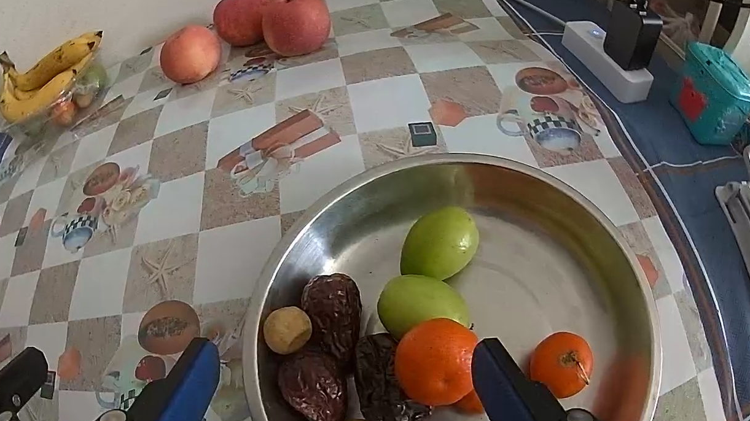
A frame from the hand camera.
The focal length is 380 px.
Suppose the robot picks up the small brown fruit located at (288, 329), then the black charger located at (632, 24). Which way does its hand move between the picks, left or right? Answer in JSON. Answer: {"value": "right"}
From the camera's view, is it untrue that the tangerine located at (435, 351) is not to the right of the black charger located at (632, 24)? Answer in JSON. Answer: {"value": "no"}
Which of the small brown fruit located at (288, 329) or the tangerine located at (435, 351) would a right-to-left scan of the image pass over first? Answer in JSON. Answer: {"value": "the tangerine"}
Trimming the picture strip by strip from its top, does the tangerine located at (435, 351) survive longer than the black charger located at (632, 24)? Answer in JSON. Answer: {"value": "yes"}
